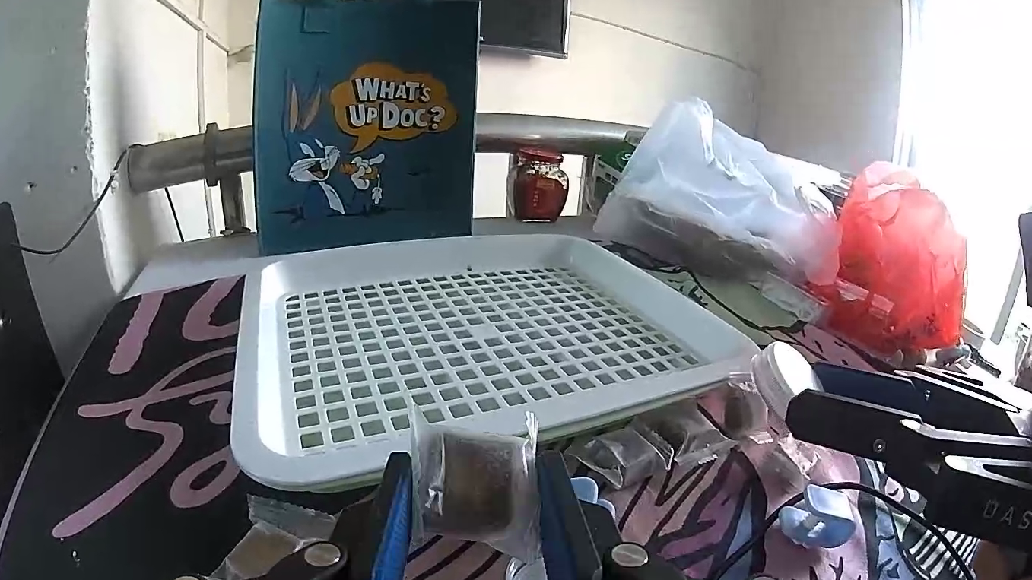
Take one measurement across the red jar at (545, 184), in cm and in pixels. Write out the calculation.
Physical size: about 8.4 cm
Opposite edges: (508, 183), (568, 186)
Size in pixels = sqrt((568 - 508)^2 + (186 - 183)^2) = 60 px
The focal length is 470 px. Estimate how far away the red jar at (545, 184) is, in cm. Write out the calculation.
Distance from the camera = focal length * physical size / size in pixels = 470 * 8.4 / 60 = 65.8 cm
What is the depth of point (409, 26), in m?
0.432
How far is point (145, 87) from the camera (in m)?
0.460
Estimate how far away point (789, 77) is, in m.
1.726
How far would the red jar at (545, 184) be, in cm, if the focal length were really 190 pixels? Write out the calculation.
Distance from the camera = focal length * physical size / size in pixels = 190 * 8.4 / 60 = 26.6 cm
